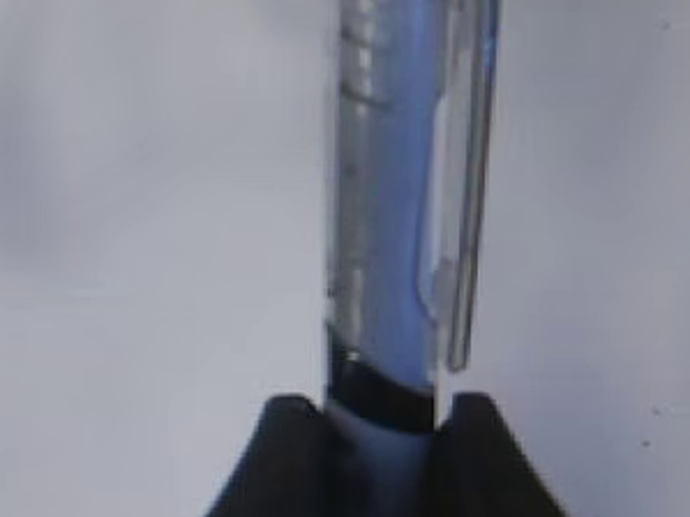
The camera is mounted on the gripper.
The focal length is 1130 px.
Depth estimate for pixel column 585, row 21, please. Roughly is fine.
22 cm
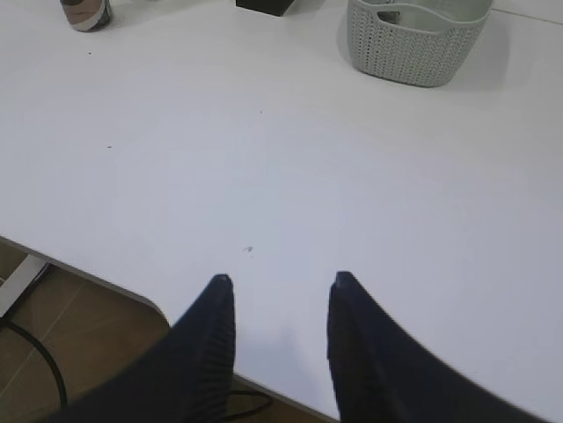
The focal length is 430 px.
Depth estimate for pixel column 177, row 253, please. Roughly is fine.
37 cm
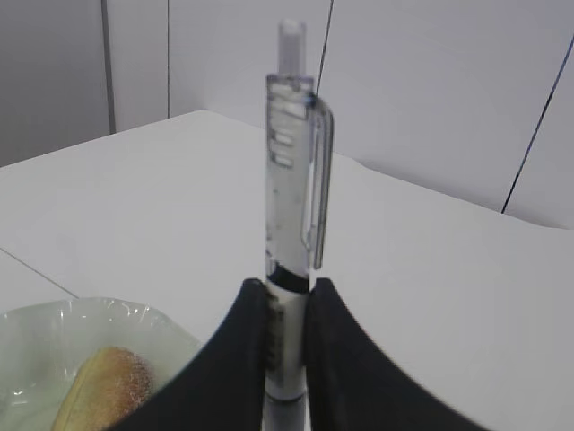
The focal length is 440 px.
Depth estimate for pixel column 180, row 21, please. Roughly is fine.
101 cm
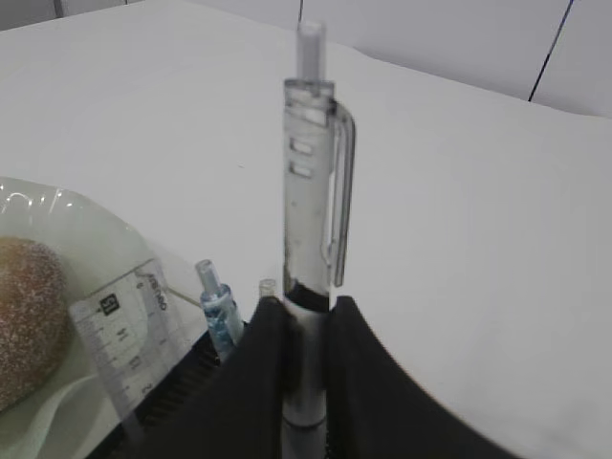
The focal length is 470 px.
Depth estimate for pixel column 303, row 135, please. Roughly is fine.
10 cm
